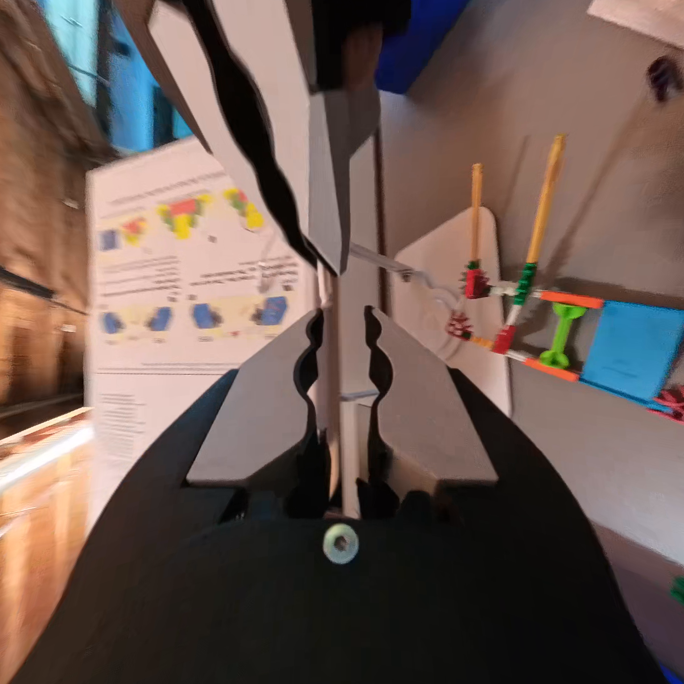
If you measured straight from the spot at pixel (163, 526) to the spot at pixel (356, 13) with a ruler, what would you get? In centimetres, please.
About 13.6 centimetres.
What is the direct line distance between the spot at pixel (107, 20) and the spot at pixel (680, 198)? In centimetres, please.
About 770.4 centimetres.
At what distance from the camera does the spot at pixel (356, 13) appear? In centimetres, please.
About 8.2 centimetres.
